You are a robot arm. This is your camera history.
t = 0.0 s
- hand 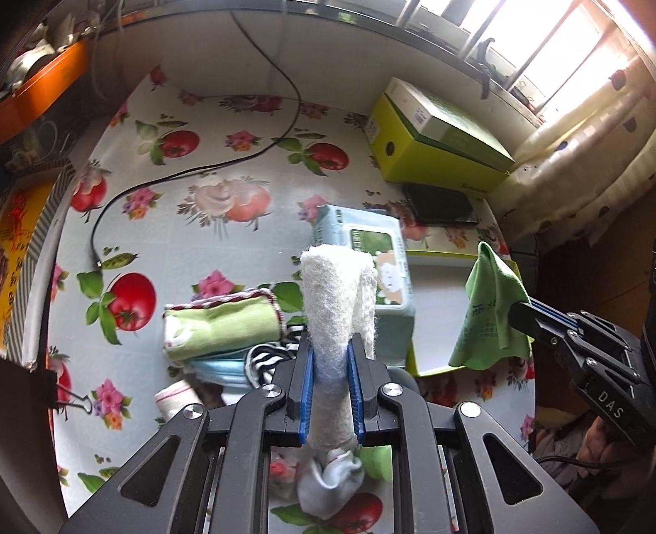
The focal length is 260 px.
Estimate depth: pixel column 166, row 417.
Roughly 162 millimetres.
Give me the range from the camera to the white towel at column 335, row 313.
Roughly 106 millimetres.
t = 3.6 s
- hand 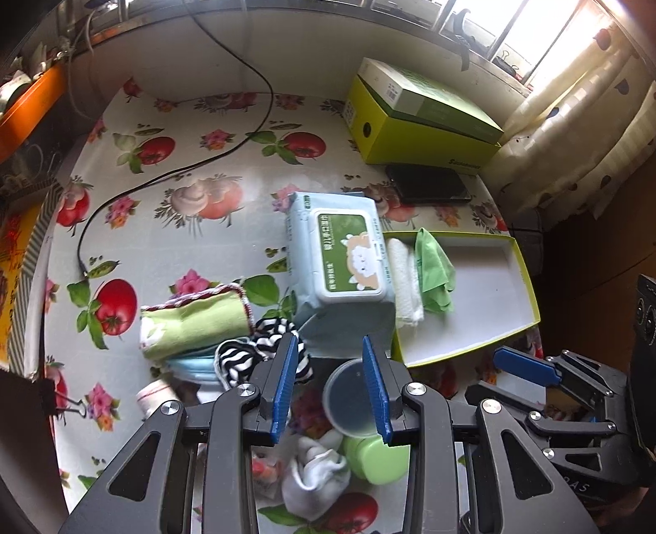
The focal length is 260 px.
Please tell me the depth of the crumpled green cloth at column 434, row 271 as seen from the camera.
Roughly 280 millimetres.
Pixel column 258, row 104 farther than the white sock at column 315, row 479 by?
Roughly 243 millimetres.
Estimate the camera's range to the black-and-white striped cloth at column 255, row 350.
Roughly 186 millimetres.
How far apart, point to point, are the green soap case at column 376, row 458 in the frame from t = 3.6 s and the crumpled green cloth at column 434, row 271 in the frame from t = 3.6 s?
Roughly 209 millimetres.
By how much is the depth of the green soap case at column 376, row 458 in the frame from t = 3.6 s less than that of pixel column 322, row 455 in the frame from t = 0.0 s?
26 millimetres.
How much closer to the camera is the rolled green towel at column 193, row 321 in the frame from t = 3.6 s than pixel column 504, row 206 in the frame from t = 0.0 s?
278 millimetres.
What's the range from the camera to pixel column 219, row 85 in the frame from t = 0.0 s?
Roughly 359 millimetres.
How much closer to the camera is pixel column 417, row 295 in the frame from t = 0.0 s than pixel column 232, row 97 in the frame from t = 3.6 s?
58 millimetres.
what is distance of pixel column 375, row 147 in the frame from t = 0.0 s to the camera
Roughly 419 millimetres.
